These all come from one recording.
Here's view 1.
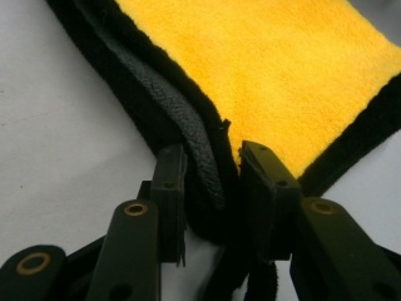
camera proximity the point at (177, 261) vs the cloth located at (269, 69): the point at (177, 261)
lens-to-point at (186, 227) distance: 9.2 centimeters
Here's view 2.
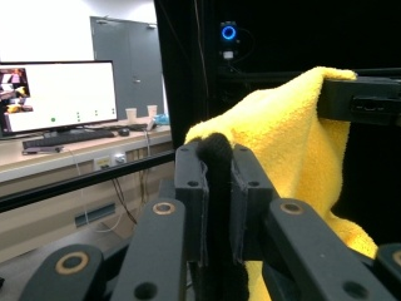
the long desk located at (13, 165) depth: 104.2 centimeters
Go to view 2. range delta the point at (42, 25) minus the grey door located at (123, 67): -120.3 centimeters
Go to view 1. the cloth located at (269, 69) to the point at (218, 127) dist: 4.9 centimeters
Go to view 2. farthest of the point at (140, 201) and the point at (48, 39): the point at (48, 39)
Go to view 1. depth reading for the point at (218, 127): 10.6 centimeters
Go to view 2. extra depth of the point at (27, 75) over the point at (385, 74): 47.4 centimeters
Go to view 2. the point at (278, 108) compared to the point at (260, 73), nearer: the point at (278, 108)
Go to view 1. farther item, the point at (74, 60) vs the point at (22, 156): the point at (74, 60)
